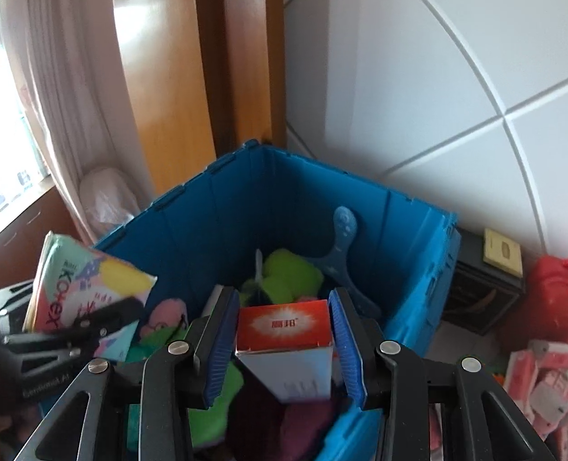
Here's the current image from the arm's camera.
estimated depth of the black box at x=479, y=293: 43.8 centimeters
less depth (pixel x=235, y=377 vs pixel x=378, y=312): pixel x=235, y=377
measured depth of pixel x=422, y=117: 44.4 centimeters
